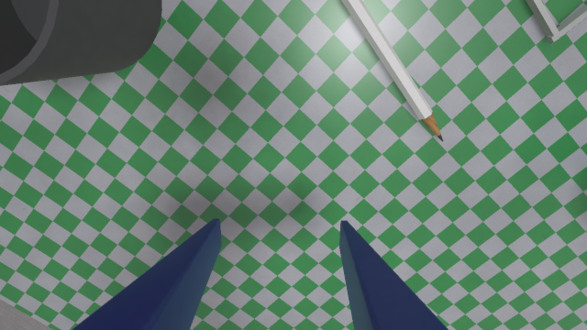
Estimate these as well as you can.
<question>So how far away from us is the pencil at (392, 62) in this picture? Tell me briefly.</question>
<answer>Somewhere near 19.0 centimeters.</answer>
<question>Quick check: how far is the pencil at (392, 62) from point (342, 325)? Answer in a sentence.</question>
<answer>I'd say 22.1 centimeters.</answer>
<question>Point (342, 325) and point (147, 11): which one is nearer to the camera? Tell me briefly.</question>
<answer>Point (147, 11), by the look of it.</answer>
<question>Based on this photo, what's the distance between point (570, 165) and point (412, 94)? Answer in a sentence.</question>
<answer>It's about 13.2 centimeters.</answer>
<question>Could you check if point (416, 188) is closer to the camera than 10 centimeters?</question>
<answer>No</answer>
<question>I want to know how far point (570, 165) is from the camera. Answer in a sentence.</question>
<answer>It's about 22.1 centimeters away.</answer>
